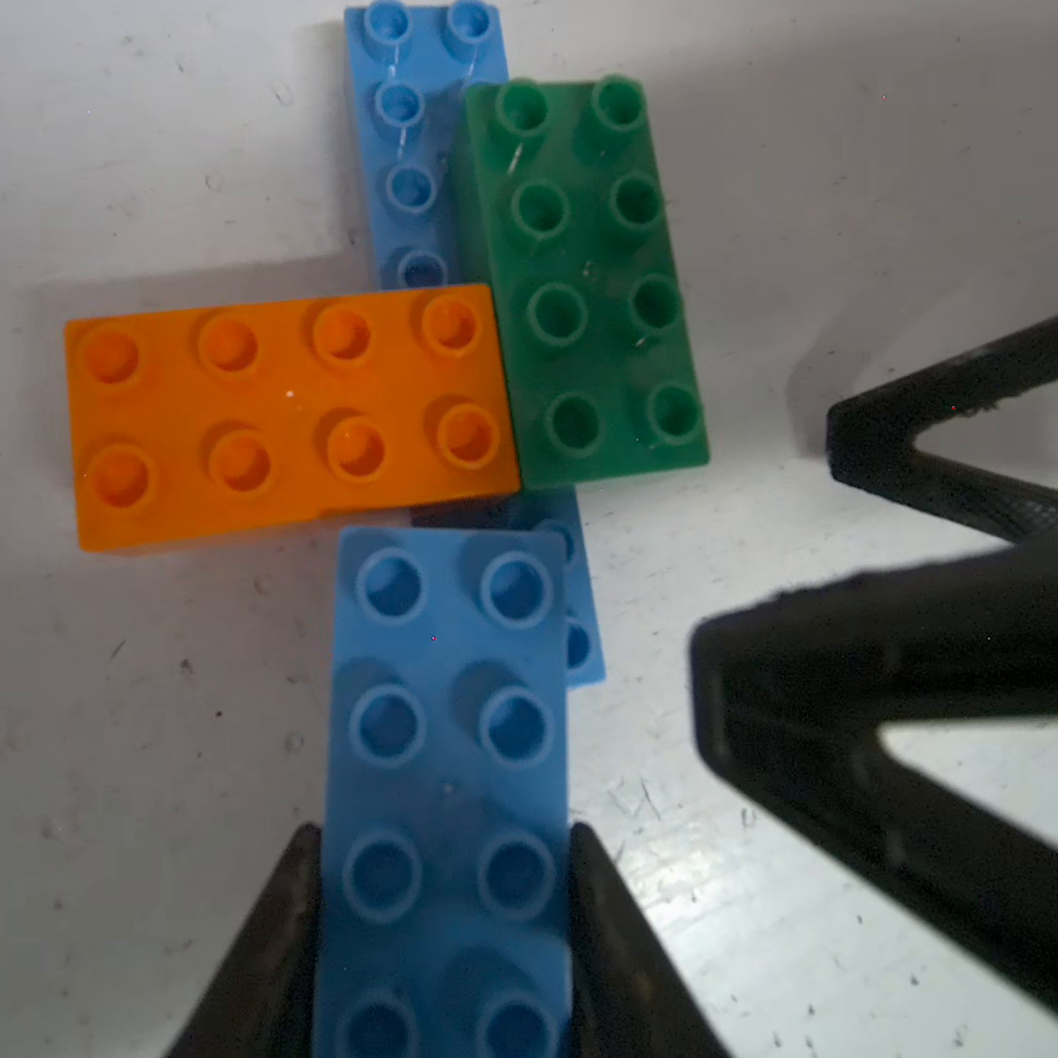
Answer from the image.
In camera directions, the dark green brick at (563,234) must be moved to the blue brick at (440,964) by 0.8 in to the left, 3.5 in down and 1.1 in back.
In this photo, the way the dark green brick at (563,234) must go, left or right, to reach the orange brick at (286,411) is left.
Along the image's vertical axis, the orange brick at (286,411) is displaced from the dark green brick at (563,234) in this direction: down.
